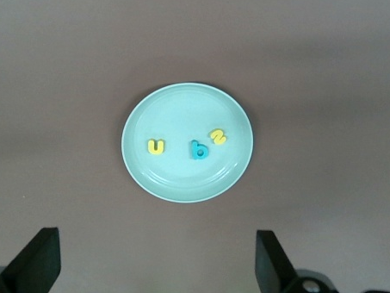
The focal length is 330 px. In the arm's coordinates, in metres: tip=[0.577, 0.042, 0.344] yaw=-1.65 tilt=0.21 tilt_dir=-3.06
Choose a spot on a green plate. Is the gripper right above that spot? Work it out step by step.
Green plate: pixel (164, 111)
Going straight down, the gripper lands at: (164, 87)
Offset right in the image ≈ -0.003 m
Offset up in the image ≈ -0.043 m
Image right, in the arm's axes = (cos(yaw), sin(yaw)) = (cos(-1.65), sin(-1.65)) = (-0.079, -0.997)
Image up, in the arm's axes = (-sin(yaw), cos(yaw)) = (0.997, -0.079)
Move = offset right × image right + offset up × image up = -0.003 × (-0.079, -0.997) + (-0.043) × (0.997, -0.079) = (-0.043, 0.006) m
Goal = tip + move = (0.577, 0.042) + (-0.043, 0.006) = (0.534, 0.048) m
Length of the move = √((-0.043)² + 0.006²) = 0.043 m
Lined up (within 0.02 m)? 0.043 ≥ 0.02, so no
